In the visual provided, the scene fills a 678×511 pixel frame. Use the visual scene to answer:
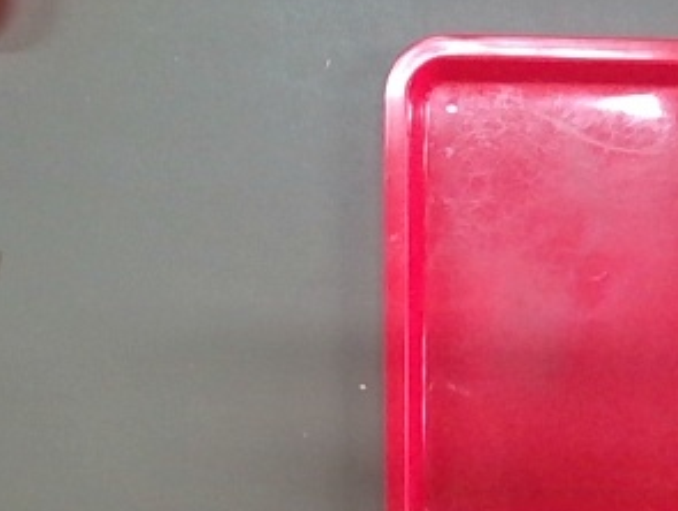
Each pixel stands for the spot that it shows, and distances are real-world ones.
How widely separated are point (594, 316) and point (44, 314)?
355 millimetres

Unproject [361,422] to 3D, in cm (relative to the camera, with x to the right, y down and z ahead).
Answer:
(1.6, 11.0, 58.6)

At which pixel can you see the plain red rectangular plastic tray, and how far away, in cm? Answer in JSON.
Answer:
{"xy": [596, 302], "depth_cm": 55.6}

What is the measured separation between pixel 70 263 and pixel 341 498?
0.760 feet

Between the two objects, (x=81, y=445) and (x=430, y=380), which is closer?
(x=430, y=380)

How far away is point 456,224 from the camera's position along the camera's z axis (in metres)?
0.564

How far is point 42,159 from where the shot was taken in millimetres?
597

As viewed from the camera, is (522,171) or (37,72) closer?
(522,171)

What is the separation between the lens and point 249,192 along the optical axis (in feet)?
1.908

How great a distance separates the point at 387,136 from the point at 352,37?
69 millimetres

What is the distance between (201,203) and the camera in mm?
586

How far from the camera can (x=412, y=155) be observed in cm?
54.6

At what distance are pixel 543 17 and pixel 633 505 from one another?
0.320m

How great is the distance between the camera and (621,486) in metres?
0.565

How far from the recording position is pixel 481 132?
1.824 ft

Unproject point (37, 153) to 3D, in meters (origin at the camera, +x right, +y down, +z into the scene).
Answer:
(-0.185, -0.062, 0.598)

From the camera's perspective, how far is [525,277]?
1.841ft
